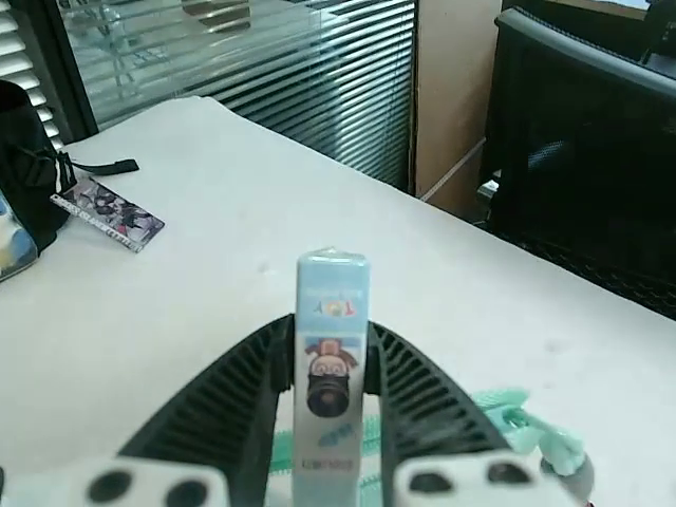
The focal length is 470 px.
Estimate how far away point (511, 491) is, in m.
0.075
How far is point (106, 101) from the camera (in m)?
0.691
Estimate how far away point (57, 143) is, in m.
0.644
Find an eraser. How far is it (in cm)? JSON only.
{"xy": [332, 290], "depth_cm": 12.6}
